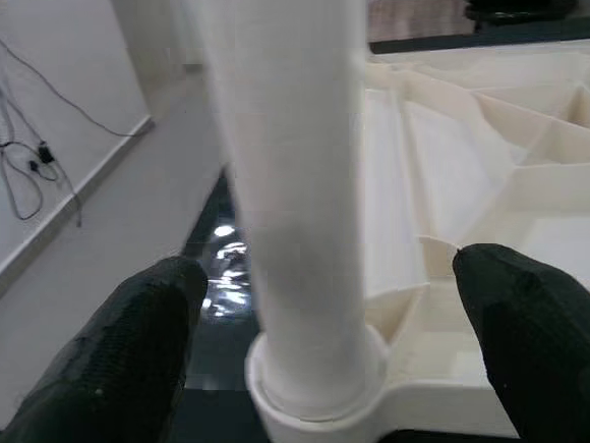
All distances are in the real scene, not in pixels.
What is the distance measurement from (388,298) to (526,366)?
0.346 ft

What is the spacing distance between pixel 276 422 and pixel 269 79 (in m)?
0.12

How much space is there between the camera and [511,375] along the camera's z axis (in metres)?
0.07

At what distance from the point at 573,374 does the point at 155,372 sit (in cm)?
6.6

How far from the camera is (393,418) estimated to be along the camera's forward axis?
0.532 ft

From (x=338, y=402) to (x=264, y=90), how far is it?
11.4 centimetres

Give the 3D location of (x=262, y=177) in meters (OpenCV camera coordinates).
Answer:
(-0.008, -0.011, 0.110)

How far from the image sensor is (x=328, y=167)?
109mm

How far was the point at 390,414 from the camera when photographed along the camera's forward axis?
16.1 centimetres

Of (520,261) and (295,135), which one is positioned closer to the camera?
(520,261)

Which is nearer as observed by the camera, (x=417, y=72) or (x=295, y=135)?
(x=295, y=135)

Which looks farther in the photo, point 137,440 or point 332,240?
point 332,240

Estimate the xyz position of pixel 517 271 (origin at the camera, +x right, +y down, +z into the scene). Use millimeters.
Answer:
(42, 9, 76)

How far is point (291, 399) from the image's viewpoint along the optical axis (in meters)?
0.15

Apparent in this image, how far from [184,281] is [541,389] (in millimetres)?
70

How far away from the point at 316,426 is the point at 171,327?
0.10 meters

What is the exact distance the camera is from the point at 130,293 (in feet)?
0.26

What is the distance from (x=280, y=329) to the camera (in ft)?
0.46

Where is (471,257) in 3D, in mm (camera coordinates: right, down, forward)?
(40, 8, 92)

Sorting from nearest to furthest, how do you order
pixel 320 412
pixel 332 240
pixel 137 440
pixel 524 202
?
1. pixel 137 440
2. pixel 332 240
3. pixel 320 412
4. pixel 524 202

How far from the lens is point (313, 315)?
0.13m

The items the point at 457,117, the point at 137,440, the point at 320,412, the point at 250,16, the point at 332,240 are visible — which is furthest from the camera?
the point at 457,117

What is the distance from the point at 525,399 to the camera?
0.230 feet
